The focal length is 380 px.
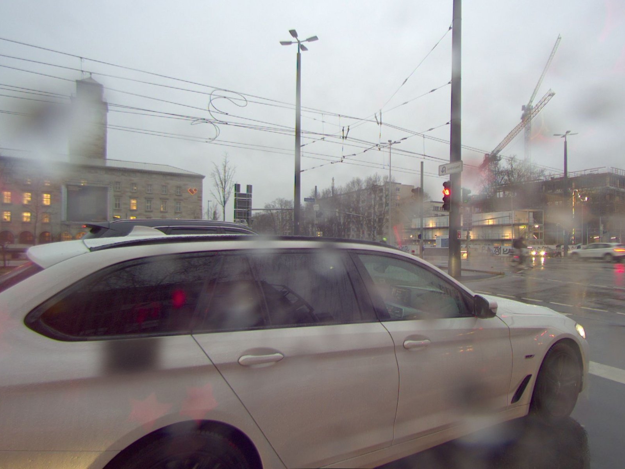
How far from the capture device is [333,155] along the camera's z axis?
23.0 m

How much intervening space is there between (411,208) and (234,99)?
14149 mm

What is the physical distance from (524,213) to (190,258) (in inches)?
3315

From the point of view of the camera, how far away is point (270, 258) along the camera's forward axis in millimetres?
2216

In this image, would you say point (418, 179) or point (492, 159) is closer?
point (492, 159)

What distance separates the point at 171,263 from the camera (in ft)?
6.55

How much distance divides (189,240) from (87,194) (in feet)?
177

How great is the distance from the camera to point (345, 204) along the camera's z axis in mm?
23684

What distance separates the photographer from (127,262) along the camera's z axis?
1.89 m

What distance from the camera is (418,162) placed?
15.0m

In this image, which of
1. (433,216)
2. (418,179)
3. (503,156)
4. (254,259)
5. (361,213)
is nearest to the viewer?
(254,259)

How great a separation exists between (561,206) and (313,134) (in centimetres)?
5217

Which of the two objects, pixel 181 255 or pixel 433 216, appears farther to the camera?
pixel 433 216

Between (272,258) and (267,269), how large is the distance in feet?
0.20

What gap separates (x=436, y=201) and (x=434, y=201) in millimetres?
106

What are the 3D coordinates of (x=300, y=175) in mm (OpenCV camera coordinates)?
(-716, -3409, 23275)

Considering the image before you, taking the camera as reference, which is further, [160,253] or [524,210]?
[524,210]

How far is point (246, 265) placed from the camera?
7.20 ft

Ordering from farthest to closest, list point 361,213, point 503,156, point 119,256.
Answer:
point 361,213
point 503,156
point 119,256

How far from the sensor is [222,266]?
209cm

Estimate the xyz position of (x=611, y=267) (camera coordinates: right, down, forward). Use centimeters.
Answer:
(2458, 256, 3007)

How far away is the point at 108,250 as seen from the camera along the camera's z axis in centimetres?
183

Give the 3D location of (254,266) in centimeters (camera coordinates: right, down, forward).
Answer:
(-32, 17, 213)
